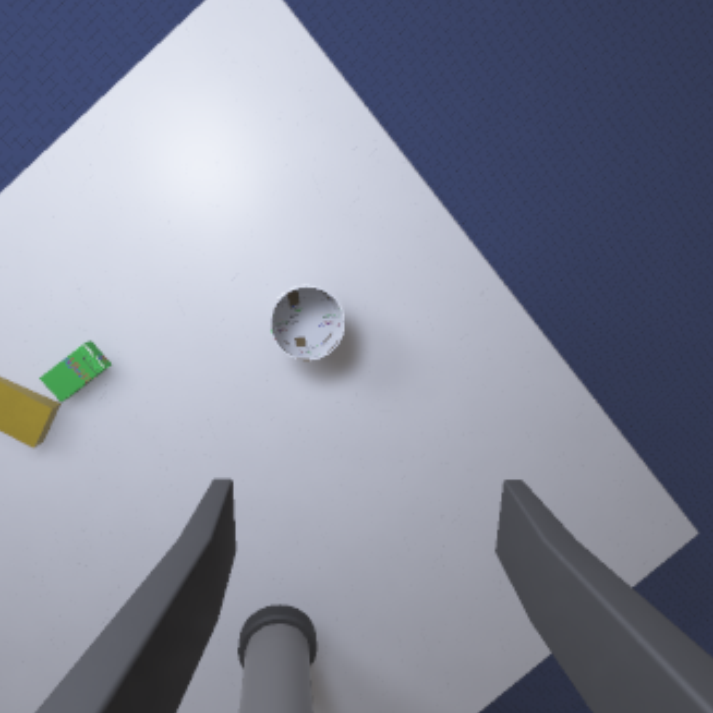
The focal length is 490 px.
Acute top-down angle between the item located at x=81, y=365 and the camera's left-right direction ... 36°
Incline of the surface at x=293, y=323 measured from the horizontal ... 1°
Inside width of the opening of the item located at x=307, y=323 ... 6.7 cm
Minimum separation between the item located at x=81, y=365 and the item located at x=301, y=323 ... 17.0 cm
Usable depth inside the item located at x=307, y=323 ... 5.9 cm
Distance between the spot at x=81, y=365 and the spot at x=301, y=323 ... 22.3 cm
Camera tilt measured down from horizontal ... 77°
